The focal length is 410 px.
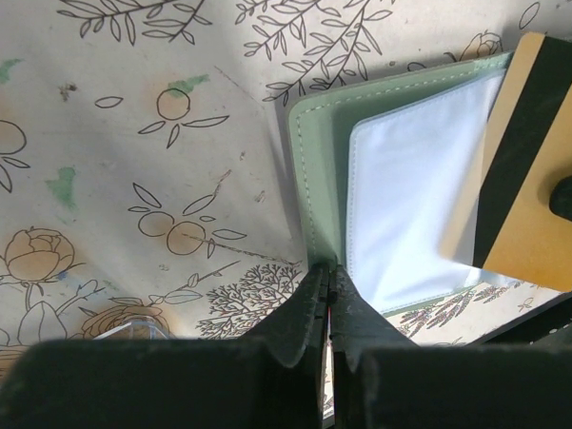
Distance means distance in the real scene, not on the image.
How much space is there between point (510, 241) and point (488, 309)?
0.236 ft

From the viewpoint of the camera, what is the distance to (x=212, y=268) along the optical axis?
0.139m

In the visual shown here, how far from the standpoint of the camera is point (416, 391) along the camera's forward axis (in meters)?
0.030

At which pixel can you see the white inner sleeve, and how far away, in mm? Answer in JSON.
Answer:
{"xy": [413, 198], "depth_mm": 136}

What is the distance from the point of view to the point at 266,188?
0.128 m

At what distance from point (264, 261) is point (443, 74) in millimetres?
83

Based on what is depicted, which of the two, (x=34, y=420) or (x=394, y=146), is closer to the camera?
(x=34, y=420)

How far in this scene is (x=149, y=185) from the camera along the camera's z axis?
4.64 inches

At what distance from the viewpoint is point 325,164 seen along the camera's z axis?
0.123 meters

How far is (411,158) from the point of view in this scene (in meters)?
0.127

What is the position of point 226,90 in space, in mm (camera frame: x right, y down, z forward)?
(-15, -32, 109)

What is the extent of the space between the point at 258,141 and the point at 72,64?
0.154 ft

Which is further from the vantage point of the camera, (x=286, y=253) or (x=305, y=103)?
(x=286, y=253)

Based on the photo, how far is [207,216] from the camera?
5.04 inches

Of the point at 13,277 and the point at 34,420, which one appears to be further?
the point at 13,277

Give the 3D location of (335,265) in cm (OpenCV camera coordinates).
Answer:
(1.7, 1.7, 13.8)

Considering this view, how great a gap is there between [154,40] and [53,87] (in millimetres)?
25

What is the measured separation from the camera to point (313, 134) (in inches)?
4.64
